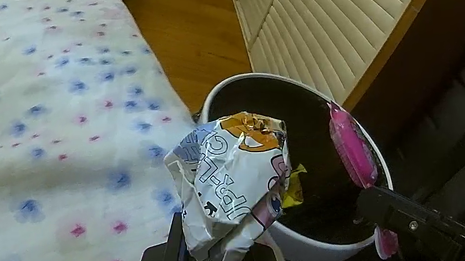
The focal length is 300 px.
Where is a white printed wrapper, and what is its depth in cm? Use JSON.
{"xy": [228, 168], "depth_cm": 9.2}
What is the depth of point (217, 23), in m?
1.47
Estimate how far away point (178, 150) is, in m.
0.10
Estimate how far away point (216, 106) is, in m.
0.26
